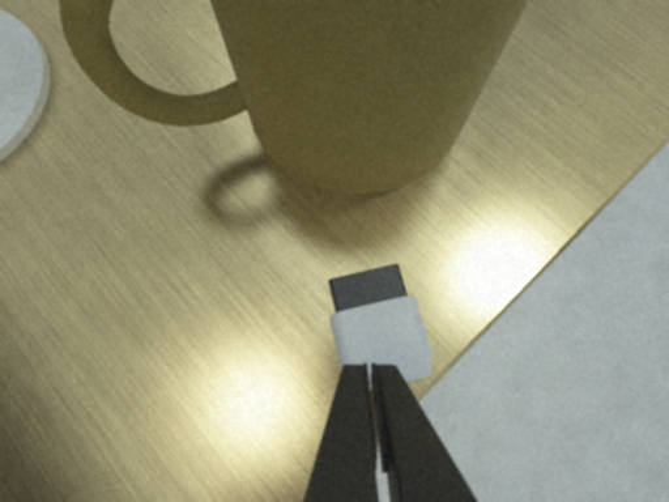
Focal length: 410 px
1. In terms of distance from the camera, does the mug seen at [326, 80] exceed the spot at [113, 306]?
no
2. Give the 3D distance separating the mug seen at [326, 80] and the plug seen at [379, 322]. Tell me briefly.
Approximately 72 mm.
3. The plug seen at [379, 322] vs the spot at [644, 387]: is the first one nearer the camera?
yes
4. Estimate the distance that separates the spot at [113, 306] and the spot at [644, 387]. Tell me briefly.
Looks like 1000 mm.
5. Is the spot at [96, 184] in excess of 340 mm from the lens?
no
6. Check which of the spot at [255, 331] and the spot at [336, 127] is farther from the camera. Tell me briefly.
That would be the spot at [255, 331].
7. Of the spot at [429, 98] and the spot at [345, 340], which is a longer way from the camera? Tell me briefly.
The spot at [345, 340] is further away.
